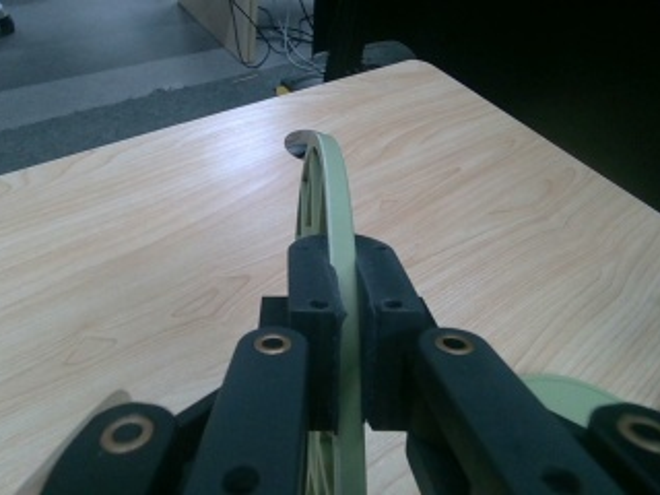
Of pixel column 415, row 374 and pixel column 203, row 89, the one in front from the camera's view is pixel column 415, row 374.
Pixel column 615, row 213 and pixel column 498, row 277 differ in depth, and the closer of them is pixel column 498, row 277.
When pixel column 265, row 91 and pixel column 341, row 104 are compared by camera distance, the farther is pixel column 265, row 91.
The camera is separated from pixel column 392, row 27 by 57.8 inches.
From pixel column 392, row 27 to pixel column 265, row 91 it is 18.6 inches.
